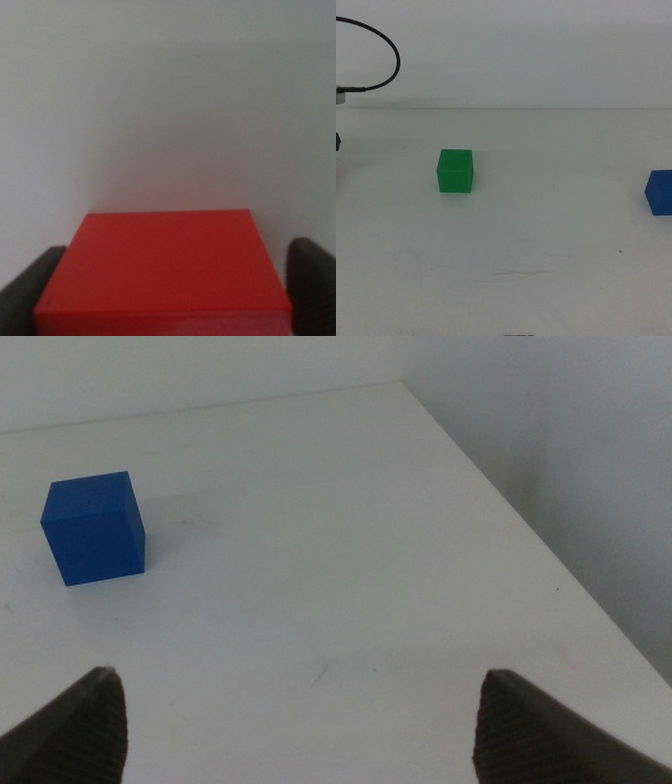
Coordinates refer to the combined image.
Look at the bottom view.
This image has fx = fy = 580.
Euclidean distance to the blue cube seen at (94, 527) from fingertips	271 mm.
